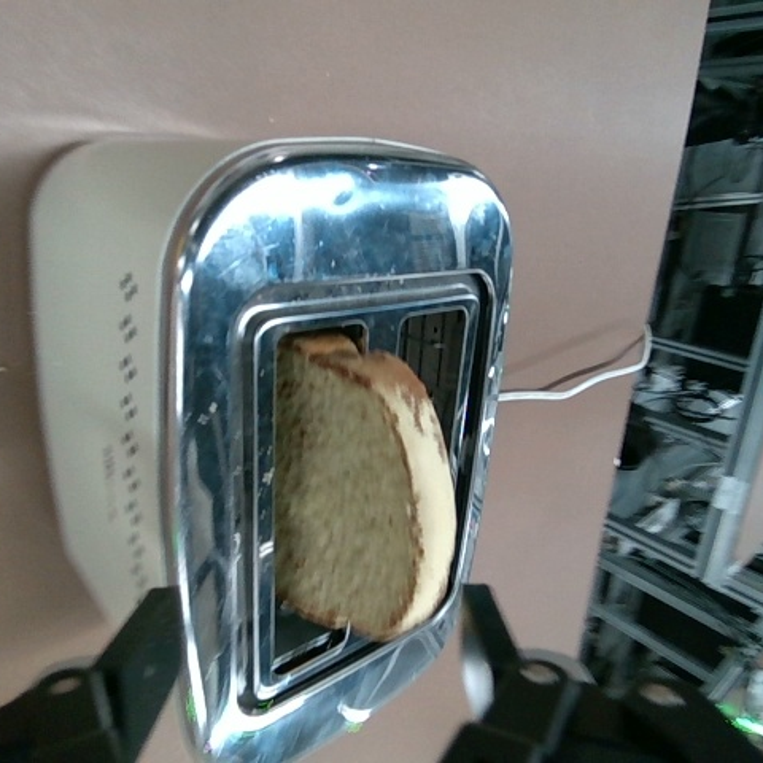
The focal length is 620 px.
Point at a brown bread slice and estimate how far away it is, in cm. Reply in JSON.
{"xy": [358, 493], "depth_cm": 19.8}
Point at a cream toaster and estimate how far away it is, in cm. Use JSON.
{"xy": [89, 398], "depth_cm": 23.5}
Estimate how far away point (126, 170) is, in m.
0.212
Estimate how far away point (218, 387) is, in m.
0.179
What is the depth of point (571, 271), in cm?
60.8
